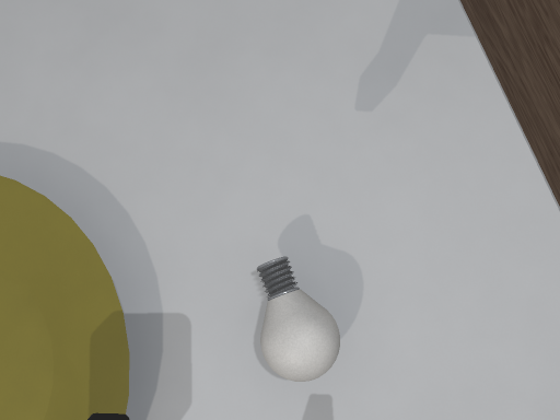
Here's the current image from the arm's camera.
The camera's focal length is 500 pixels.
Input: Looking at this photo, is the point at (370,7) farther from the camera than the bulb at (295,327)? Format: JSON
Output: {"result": true}
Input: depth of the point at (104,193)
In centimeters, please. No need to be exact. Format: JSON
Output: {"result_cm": 28}
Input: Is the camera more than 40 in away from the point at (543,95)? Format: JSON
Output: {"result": false}
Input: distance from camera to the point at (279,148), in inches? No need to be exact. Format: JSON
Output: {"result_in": 11}
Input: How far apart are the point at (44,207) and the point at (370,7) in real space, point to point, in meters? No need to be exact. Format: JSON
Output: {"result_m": 0.21}
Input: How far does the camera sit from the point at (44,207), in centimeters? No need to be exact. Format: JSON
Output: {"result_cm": 26}
